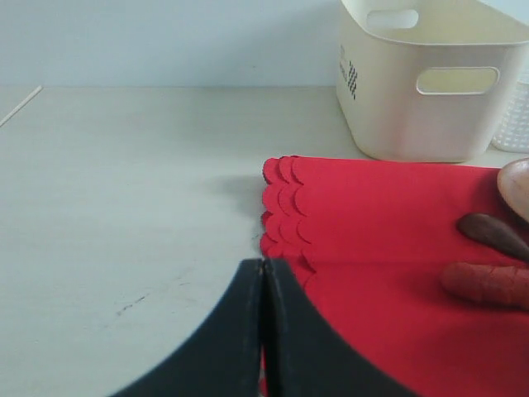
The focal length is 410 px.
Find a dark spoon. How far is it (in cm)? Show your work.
Position in the image: (485, 229)
Endpoints: (490, 247), (502, 221)
Size in pixels = sqrt((502 - 490)^2 + (247 - 221)^2) = 29 px
Physical size ≈ 2.7 cm
Distance from the camera = focal length * physical size / size in pixels = 410 * 2.7 / 29 = 38.2 cm
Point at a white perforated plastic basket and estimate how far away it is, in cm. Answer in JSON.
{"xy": [431, 68], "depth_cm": 39.9}
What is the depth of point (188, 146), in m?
0.516
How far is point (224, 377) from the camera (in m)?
0.063
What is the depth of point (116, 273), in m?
0.347
